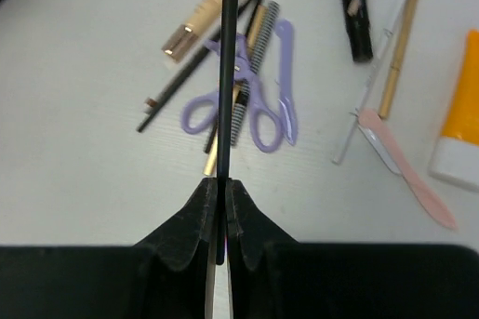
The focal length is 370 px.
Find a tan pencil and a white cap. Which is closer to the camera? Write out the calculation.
Tan pencil: at (405, 29), depth ~ 29.8 cm
White cap: at (461, 163), depth ~ 25.7 cm
Depths: 25.7 < 29.8
Closer to the camera: white cap
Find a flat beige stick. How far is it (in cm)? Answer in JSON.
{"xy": [210, 6], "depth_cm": 33.3}
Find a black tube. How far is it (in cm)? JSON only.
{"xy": [352, 2], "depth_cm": 29.8}
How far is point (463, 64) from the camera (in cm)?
27.6
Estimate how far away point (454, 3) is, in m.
0.296
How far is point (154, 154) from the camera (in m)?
0.324
